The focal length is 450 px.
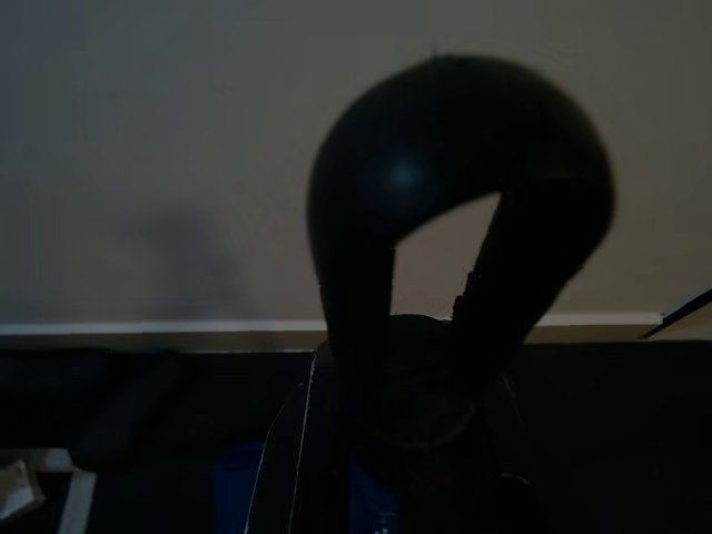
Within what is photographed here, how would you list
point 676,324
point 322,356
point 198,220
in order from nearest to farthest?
1. point 322,356
2. point 198,220
3. point 676,324

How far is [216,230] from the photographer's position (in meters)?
0.478

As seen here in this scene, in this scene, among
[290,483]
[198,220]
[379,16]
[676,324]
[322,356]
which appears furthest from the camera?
[676,324]

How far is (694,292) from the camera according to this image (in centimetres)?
64.4

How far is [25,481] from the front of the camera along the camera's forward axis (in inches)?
24.40

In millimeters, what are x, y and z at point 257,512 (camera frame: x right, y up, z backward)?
(-13, -33, -60)

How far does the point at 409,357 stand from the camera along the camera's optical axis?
7.4 cm

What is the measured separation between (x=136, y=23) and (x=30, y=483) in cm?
63.9

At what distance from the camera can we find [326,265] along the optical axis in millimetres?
55

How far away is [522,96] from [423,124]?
0.010 m

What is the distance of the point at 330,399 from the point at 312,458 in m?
0.011

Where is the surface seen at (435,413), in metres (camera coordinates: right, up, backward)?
(0.012, -0.024, -0.070)

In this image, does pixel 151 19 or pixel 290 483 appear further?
pixel 151 19

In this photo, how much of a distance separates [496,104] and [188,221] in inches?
18.27

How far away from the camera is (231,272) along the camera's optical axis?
550 mm

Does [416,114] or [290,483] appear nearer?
[416,114]

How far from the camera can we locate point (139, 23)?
0.292 m

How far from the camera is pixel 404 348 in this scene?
75 millimetres

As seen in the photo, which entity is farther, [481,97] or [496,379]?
[496,379]

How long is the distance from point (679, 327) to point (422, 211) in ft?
2.888

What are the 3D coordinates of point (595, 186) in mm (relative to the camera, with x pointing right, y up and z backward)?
(26, 8, -48)

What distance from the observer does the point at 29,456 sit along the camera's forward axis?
652 millimetres

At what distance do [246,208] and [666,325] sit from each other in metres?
0.685
